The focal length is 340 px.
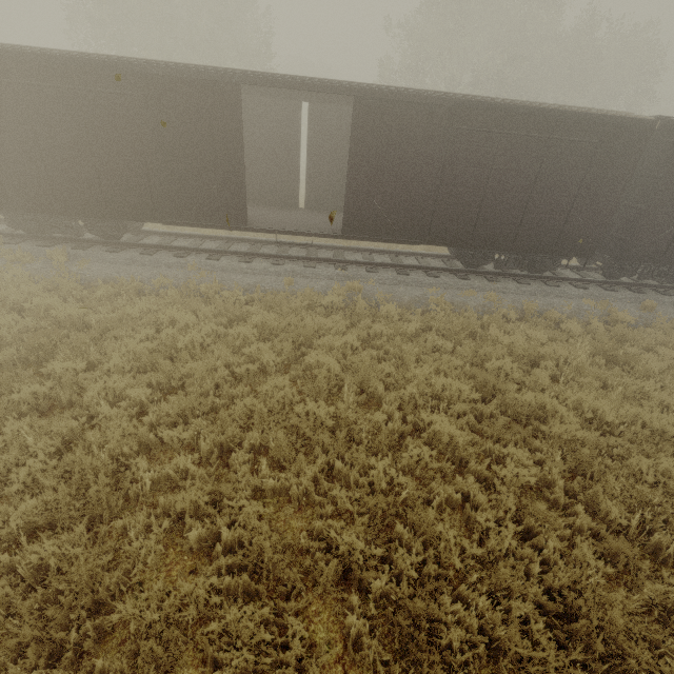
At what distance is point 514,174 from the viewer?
9.31 metres

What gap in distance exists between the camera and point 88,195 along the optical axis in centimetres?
937

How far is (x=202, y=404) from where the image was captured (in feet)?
18.1

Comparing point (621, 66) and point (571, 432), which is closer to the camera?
point (571, 432)

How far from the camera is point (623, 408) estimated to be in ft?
20.9

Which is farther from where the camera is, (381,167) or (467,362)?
(381,167)

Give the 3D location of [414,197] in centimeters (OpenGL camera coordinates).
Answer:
(219, 395, -954)

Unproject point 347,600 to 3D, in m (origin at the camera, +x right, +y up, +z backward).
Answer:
(0.11, -2.96, -3.78)

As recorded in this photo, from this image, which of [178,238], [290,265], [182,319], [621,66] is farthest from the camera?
[621,66]

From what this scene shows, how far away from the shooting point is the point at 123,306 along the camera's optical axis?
783 cm

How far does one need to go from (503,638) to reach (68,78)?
13.1 meters

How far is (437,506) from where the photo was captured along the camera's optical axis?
4719 millimetres

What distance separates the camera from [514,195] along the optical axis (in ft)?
31.5

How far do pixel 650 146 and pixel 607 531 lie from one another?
11153mm

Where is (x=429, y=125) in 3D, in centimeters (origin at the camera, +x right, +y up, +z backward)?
(237, 543, -866)

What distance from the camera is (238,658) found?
311cm

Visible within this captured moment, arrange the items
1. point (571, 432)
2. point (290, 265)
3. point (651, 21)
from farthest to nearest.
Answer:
point (651, 21)
point (290, 265)
point (571, 432)

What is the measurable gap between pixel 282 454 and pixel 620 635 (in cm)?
419

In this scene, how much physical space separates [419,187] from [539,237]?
4.09 meters

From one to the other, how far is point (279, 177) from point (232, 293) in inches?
217

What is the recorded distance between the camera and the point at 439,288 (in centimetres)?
1057

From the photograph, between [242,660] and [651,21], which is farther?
[651,21]
